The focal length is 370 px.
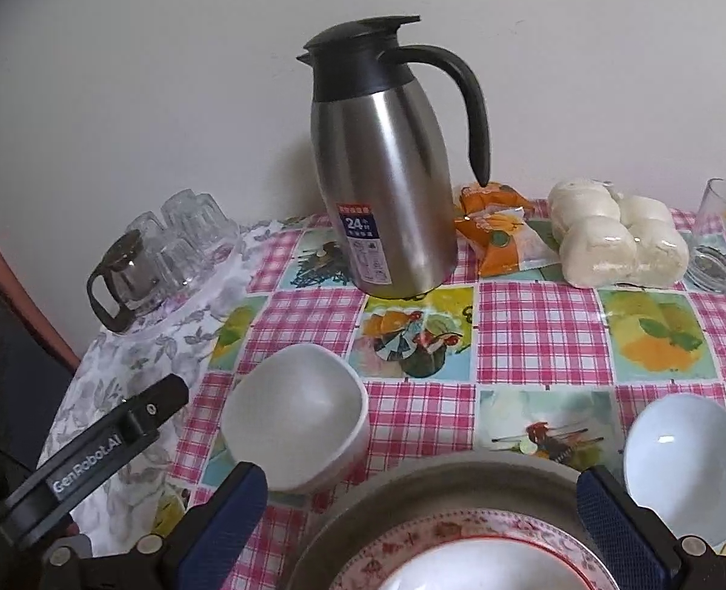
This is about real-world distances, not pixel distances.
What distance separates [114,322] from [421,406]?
1.575 ft

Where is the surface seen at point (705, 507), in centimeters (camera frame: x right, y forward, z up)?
(23.5, 14.2, -13.9)

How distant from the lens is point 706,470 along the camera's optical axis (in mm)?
159

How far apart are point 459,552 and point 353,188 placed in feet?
0.92

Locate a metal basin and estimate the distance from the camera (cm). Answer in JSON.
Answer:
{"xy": [351, 517], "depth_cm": 19.4}

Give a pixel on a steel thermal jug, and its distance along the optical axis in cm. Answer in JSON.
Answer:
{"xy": [388, 184], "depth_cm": 31.0}

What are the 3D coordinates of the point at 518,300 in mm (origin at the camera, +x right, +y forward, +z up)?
(152, 344, -3)

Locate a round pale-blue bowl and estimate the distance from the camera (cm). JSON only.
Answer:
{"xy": [688, 469], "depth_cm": 17.0}

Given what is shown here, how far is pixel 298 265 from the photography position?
484 millimetres

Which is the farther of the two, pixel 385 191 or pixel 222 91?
pixel 222 91

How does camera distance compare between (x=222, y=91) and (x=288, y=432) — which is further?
(x=222, y=91)

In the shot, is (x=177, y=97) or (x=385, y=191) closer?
(x=385, y=191)

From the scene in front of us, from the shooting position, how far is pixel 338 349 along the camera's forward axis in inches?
14.15

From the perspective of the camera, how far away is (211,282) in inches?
19.75

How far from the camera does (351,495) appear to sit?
7.90 inches

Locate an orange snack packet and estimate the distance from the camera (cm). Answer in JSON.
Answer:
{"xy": [494, 232], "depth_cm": 36.3}

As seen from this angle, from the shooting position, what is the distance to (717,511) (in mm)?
129

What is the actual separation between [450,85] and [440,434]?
405 mm

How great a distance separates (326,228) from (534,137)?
312 mm

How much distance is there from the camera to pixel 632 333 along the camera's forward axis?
0.28 metres

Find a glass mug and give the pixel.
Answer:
(724, 238)

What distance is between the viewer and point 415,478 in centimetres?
19.7
